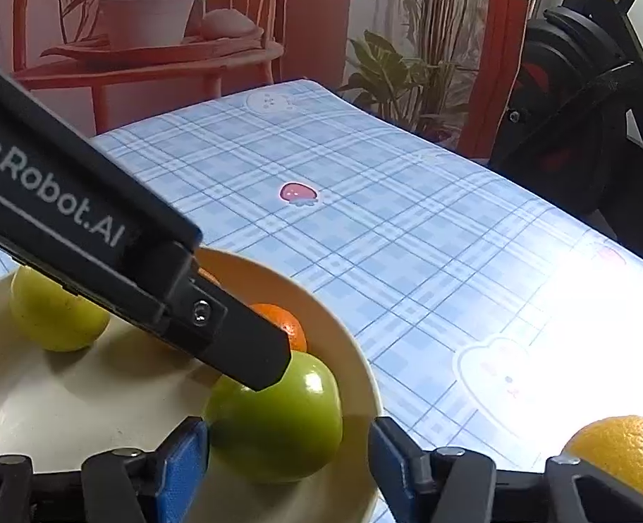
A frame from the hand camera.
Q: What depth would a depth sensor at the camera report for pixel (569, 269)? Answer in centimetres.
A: 29.4 centimetres.
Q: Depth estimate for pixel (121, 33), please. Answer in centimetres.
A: 66.0 centimetres.
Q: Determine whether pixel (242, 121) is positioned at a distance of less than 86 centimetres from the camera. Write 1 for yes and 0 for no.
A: 1
